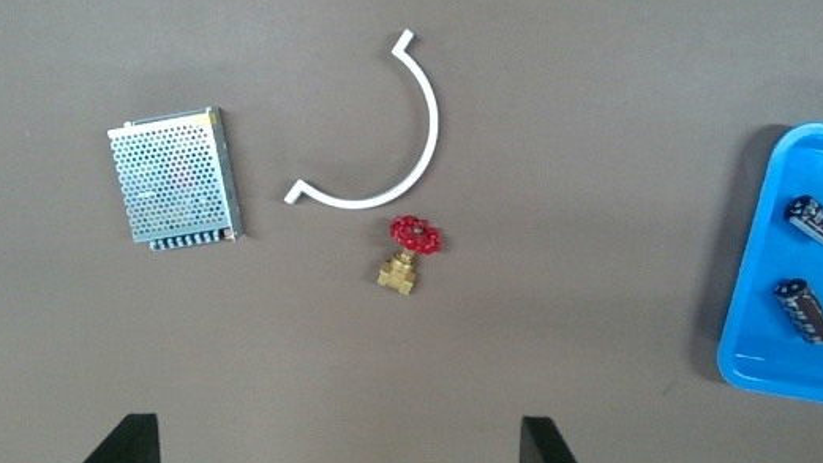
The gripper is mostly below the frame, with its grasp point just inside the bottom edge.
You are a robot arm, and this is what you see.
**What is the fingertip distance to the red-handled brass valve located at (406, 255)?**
The distance separating the red-handled brass valve located at (406, 255) from the fingertips is 44.4 centimeters.

